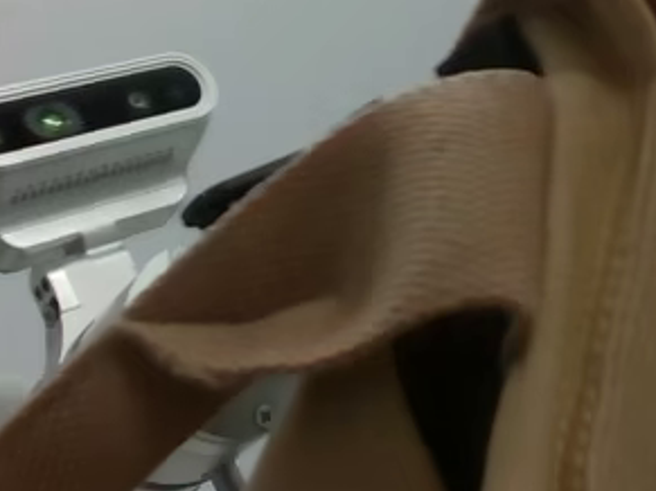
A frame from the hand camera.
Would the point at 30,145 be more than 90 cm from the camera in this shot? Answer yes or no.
No
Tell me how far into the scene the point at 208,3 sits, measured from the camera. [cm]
Around 89.0 cm.
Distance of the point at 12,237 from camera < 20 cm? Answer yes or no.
No
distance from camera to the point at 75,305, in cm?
The depth is 39.7 cm.
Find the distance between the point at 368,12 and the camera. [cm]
The depth is 91.8 cm.
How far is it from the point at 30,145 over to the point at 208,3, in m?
About 0.522 m, straight-line.
